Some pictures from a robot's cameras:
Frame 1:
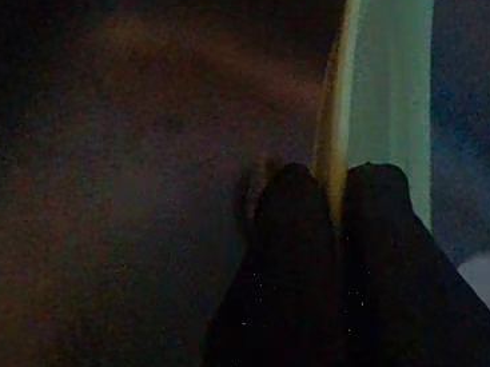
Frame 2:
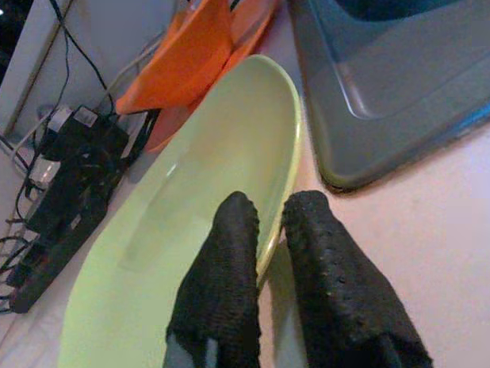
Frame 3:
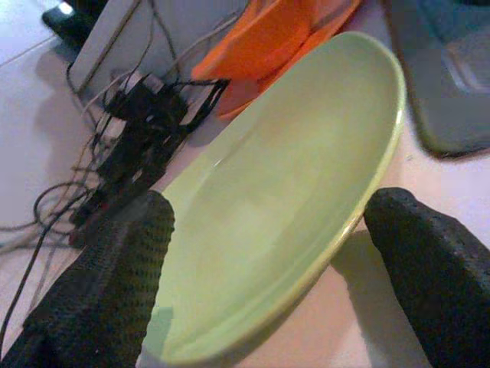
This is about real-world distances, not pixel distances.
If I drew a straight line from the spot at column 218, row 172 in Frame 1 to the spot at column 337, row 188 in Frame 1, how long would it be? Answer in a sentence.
Between the spot at column 218, row 172 in Frame 1 and the spot at column 337, row 188 in Frame 1, the distance is 219 millimeters.

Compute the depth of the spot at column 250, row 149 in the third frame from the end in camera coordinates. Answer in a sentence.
The z-distance from the camera to the spot at column 250, row 149 in the third frame from the end is 322 millimeters.

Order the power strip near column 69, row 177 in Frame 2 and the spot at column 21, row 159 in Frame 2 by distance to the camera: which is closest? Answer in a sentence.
Between the spot at column 21, row 159 in Frame 2 and the power strip near column 69, row 177 in Frame 2, the nearer to the camera turns out to be the power strip near column 69, row 177 in Frame 2.

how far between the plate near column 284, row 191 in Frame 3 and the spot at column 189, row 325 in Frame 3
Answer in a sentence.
The plate near column 284, row 191 in Frame 3 and the spot at column 189, row 325 in Frame 3 sit about 77 millimeters from each other.

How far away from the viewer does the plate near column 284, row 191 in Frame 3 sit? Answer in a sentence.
The estimated depth of the plate near column 284, row 191 in Frame 3 from the camera is 161 millimeters.

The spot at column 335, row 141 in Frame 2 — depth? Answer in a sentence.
The spot at column 335, row 141 in Frame 2 appears at a camera distance of 130 millimeters.

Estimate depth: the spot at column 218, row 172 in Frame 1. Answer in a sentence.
The distance from the camera to the spot at column 218, row 172 in Frame 1 comes out to 309 millimeters.

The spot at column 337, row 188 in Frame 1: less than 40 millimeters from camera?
no

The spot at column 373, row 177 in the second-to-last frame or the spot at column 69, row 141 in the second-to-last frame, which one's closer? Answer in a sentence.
Looking at the spot at column 69, row 141 in the second-to-last frame and the spot at column 373, row 177 in the second-to-last frame, what sits nearer the lens is the spot at column 373, row 177 in the second-to-last frame.

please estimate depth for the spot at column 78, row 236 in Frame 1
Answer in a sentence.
The distance between the lens and the spot at column 78, row 236 in Frame 1 is 264 millimeters.

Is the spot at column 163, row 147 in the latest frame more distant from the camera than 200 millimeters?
yes

